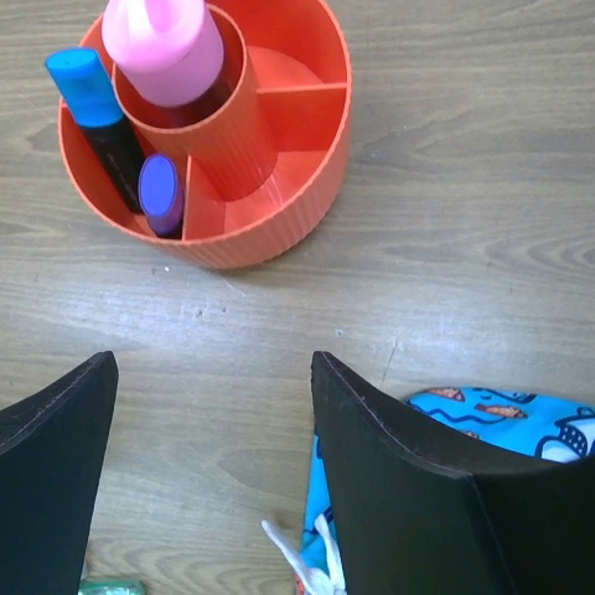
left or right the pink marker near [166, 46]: Left.
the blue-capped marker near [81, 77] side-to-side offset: Left: 2.4 in.
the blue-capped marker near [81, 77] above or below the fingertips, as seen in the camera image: Above.
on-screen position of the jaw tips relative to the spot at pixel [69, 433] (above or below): Above.
